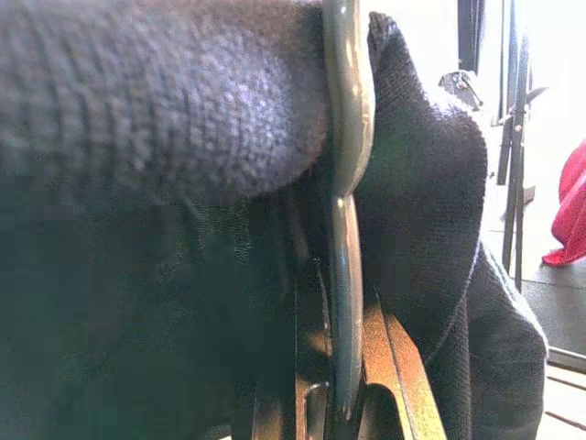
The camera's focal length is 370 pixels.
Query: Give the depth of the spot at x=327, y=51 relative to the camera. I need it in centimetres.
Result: approx. 5.7 centimetres
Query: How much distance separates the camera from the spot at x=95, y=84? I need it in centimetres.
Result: approx. 6.9 centimetres
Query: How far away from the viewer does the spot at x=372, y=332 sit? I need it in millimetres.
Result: approx. 73 millimetres
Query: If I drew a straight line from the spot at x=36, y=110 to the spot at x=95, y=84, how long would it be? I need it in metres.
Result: approx. 0.013 metres
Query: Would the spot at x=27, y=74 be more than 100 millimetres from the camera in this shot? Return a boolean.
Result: false
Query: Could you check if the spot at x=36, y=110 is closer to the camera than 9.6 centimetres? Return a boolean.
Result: true
